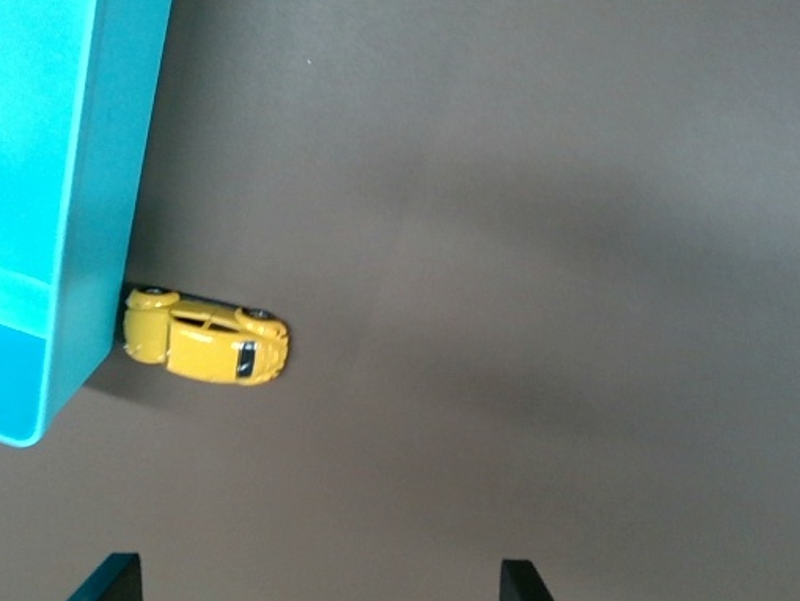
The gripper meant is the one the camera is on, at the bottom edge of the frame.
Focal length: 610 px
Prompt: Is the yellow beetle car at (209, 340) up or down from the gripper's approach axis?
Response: It's up.

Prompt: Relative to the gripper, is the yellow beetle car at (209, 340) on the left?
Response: Yes

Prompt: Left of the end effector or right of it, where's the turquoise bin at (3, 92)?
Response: That's left.

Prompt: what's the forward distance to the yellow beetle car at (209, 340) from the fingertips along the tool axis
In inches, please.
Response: Around 8.3 inches forward.

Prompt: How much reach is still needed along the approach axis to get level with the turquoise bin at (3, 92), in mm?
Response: Something like 208 millimetres.

